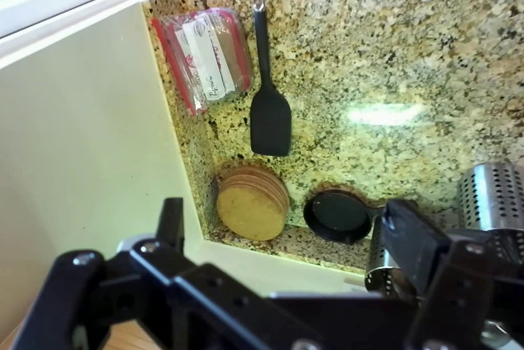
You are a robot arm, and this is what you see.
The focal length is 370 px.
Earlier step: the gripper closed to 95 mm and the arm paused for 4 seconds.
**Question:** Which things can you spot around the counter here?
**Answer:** There's a black spatula, a plastic bag with a red edge, a stack of round tan discs, a small black pan and perforated metal containers.

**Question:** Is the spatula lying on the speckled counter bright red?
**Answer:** No, it's black.

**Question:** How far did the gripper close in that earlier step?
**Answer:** To 95 mm.

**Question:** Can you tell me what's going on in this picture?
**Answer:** A black gripper is over a speckled stone counter holding a spatula, a small dark pan, a stack of round tan discs, a plastic bag and perforated metal containers.

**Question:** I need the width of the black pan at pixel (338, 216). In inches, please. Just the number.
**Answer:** 6.4

